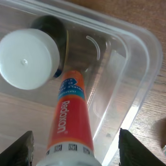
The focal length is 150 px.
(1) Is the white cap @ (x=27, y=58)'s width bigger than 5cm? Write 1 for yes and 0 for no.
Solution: 0
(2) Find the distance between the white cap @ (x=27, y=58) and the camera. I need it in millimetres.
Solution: 72mm.
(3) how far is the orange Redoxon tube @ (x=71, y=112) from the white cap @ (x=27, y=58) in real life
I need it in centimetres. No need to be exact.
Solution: 5cm
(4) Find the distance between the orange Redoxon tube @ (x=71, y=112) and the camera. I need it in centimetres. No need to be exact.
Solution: Roughly 10cm from the viewpoint.
